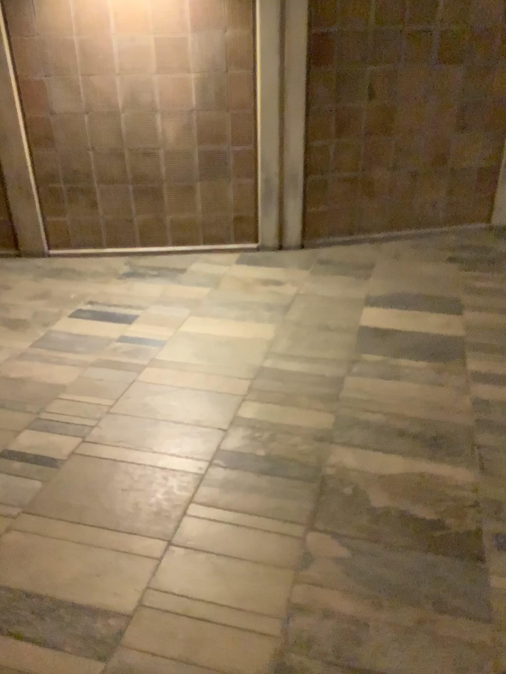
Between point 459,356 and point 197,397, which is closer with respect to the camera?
point 197,397

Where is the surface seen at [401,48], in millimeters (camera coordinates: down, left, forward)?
(-2123, -1091, 4217)

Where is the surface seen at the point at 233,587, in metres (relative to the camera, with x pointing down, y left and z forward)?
(0.80, 0.06, 1.84)

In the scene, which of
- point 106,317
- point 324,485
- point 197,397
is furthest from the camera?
point 106,317

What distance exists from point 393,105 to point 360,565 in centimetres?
361

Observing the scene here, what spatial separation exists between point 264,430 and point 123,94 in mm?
2826

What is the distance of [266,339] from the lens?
132 inches

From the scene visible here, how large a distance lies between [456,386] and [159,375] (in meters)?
1.51

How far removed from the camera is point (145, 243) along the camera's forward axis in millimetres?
4647

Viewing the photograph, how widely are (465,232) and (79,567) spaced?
4234mm

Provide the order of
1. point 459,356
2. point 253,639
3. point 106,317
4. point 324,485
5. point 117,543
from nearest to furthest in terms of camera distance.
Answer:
point 253,639, point 117,543, point 324,485, point 459,356, point 106,317

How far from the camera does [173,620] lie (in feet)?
5.72

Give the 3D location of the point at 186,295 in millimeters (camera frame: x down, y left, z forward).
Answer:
(-284, 453, 3943)

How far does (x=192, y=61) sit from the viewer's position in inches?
160

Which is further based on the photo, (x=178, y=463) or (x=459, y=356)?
(x=459, y=356)

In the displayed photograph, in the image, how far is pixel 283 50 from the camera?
4.06 m

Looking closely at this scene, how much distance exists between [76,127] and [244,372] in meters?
2.44

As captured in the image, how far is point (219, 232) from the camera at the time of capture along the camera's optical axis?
183 inches

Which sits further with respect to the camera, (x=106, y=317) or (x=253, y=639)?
(x=106, y=317)

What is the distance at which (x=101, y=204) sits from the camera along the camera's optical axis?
4.49 metres

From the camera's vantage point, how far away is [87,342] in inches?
132

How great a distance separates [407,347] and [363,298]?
72 cm

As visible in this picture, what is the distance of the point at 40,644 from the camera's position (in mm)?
1689
